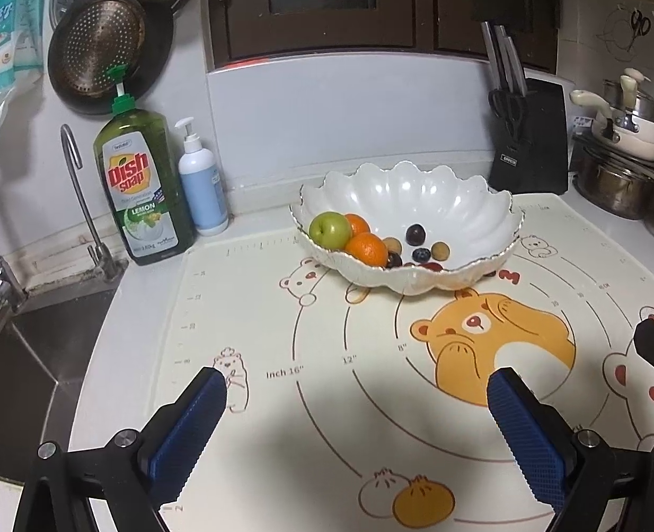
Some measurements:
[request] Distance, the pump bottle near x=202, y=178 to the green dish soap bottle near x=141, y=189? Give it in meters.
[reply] about 0.09 m
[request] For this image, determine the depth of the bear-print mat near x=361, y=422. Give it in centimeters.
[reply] about 23 cm
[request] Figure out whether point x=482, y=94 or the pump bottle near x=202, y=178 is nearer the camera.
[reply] the pump bottle near x=202, y=178
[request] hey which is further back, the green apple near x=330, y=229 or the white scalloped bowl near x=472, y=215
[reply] the white scalloped bowl
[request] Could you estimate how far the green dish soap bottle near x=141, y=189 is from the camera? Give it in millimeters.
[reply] about 386 mm
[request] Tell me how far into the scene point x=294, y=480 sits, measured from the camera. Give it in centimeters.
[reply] about 20 cm
